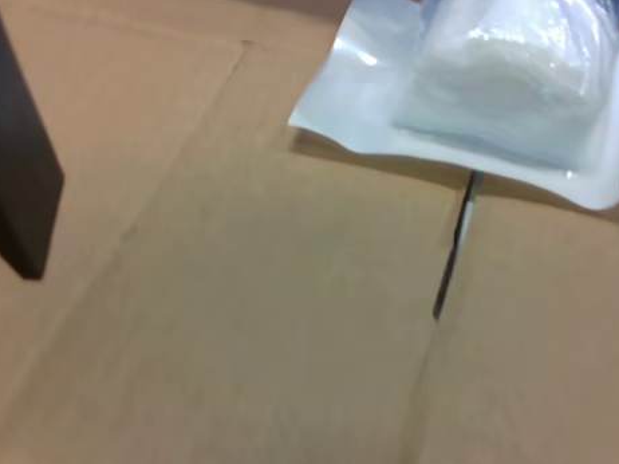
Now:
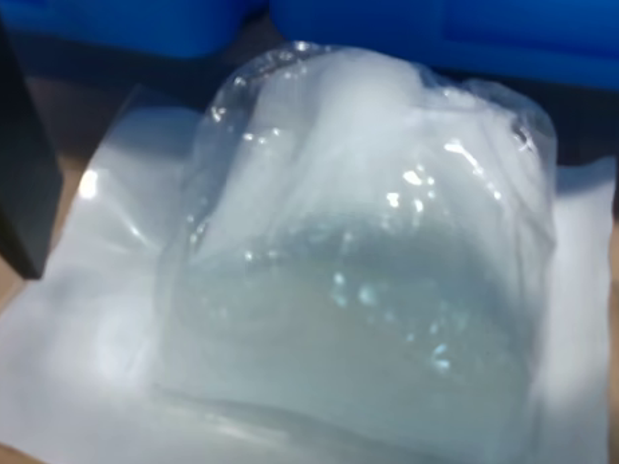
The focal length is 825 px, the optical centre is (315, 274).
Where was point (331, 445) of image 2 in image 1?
[492, 151]
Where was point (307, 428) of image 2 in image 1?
[479, 142]
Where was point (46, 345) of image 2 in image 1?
[333, 104]
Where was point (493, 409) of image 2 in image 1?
[580, 130]
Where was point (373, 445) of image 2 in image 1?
[514, 150]
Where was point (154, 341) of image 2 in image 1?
[396, 100]
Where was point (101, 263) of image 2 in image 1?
[356, 68]
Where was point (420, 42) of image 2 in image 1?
out of view
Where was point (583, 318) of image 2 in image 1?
out of view
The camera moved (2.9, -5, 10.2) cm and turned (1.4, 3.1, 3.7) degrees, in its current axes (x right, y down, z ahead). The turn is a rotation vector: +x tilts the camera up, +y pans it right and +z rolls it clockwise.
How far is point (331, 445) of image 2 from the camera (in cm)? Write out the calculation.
In image 1: (492, 151)
Lens distortion: small
Corrected for the turn = (492, 151) rotated by (-1.4, -3.1, -3.7) degrees = (438, 163)
Shift in y = 163 - 445 = -282 px
Pixels from centre = 163 - 274 = -111 px
Depth = (focal length * move down - pixels from centre * move ahead) / shift = (825 * (-5) - (-111) * 10.2) / (-282) = (-4125 - (-1132.2)) / (-282) = -2992.8 / (-282) = 10.6 cm
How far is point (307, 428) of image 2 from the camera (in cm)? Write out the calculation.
In image 1: (479, 142)
Lens distortion: small
Corrected for the turn = (479, 142) rotated by (-1.4, -3.1, -3.7) degrees = (424, 155)
Shift in y = 155 - 428 = -273 px
Pixels from centre = 155 - 274 = -119 px
Depth = (focal length * move down - pixels from centre * move ahead) / shift = (825 * (-5) - (-119) * 10.2) / (-273) = (-4125 - (-1213.8)) / (-273) = -2911.2 / (-273) = 10.7 cm
